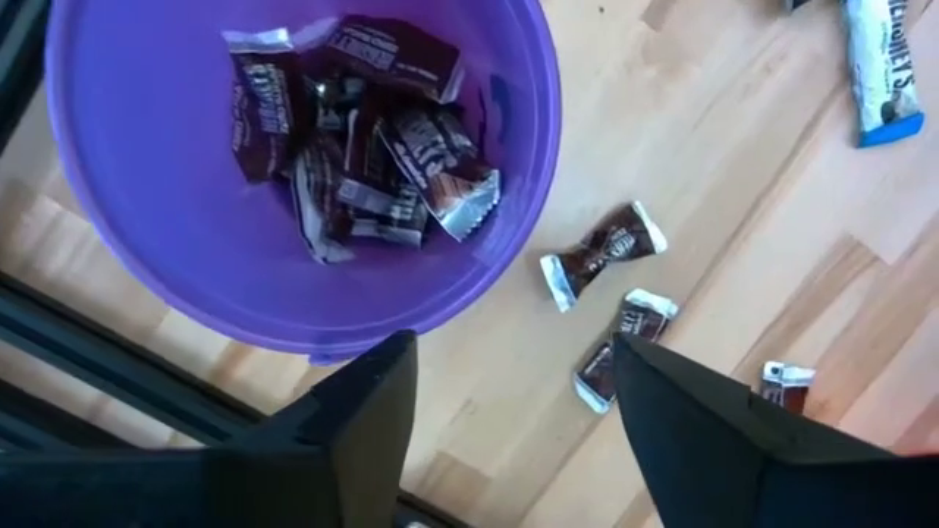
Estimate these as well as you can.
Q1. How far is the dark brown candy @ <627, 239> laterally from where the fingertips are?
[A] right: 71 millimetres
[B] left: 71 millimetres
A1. A

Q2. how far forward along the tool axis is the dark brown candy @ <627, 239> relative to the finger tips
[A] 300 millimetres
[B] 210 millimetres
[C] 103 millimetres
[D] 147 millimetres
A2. D

